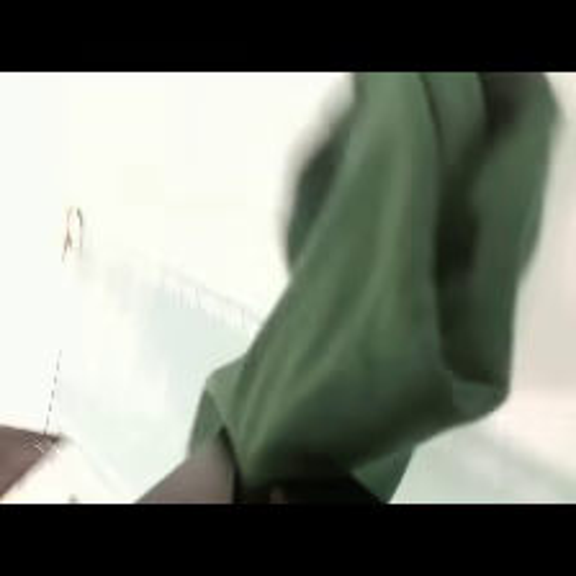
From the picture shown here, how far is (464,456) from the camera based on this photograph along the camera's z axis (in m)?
0.353

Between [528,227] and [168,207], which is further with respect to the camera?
[168,207]

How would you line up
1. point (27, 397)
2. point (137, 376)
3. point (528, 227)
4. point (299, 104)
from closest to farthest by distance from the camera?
point (528, 227)
point (299, 104)
point (137, 376)
point (27, 397)

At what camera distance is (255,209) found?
1.640 feet

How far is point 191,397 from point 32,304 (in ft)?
1.404

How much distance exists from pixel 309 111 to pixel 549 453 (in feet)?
0.964

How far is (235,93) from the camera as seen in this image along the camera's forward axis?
0.529 metres

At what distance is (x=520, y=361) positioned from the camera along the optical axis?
1.085ft

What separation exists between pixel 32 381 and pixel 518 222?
29.07 inches

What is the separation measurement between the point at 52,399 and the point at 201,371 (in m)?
0.356

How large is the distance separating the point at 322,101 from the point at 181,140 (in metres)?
0.192

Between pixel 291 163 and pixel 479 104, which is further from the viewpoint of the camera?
pixel 291 163

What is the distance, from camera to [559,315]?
315 mm

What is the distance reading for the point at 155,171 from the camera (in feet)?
2.039

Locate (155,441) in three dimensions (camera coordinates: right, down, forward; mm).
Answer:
(-99, 127, 618)

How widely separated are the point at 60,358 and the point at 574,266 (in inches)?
26.24

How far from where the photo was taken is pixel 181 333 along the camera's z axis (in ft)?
1.926

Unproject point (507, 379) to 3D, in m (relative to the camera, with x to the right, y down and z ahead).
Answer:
(0.146, 0.034, 0.335)

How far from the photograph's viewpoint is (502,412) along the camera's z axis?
1.109 ft

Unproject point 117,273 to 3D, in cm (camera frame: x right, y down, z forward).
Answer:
(-15.7, -5.4, 69.4)

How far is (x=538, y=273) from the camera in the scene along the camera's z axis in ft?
1.057

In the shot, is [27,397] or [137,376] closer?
[137,376]

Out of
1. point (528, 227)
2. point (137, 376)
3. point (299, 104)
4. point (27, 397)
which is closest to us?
point (528, 227)
